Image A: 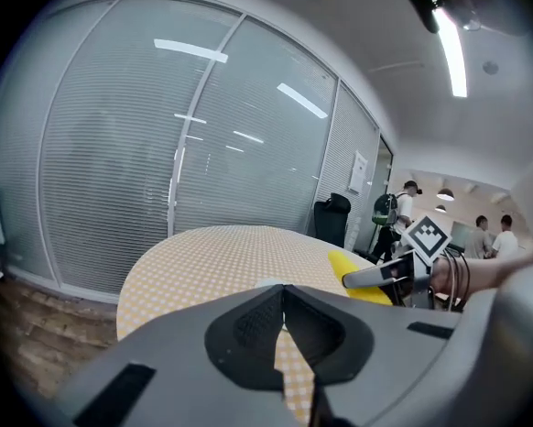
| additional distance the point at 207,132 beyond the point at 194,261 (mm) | 348 |
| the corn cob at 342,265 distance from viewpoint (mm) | 220 |
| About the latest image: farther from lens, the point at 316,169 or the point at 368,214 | point at 368,214 |
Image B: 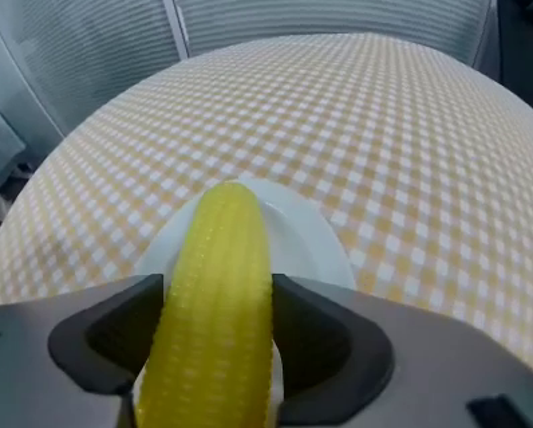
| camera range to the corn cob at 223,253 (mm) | 93 |
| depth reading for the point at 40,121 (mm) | 728 |
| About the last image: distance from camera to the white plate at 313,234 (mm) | 126 |
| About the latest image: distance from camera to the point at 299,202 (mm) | 139 |
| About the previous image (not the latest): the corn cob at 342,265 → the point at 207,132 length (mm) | 906 |
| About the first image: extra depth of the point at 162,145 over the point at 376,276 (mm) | 475 |
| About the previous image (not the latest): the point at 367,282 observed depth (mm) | 164 |
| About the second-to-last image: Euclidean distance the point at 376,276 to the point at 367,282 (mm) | 17 |
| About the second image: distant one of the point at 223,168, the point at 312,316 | point at 223,168 |
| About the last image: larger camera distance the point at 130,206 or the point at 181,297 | point at 130,206 |
